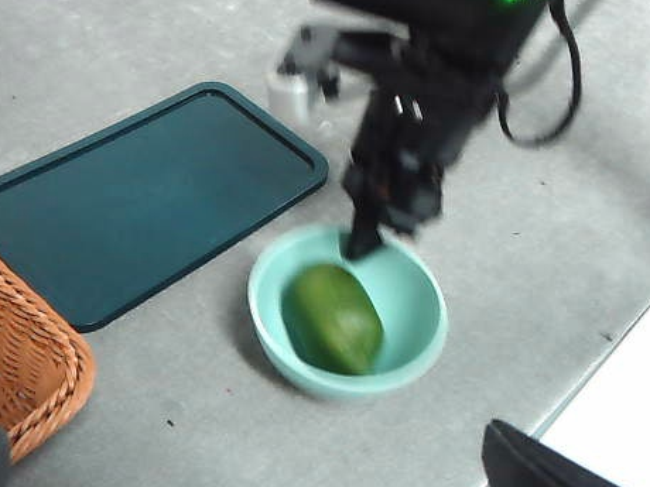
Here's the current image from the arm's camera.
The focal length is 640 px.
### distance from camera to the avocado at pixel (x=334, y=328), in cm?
40 centimeters

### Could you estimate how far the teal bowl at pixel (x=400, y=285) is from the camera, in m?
0.43 meters

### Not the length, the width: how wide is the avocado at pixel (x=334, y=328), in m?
0.06 meters

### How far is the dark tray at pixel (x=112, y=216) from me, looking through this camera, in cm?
49 centimeters

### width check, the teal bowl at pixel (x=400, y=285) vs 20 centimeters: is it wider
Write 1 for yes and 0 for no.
0

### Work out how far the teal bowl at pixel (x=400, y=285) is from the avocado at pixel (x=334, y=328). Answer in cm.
6 centimeters

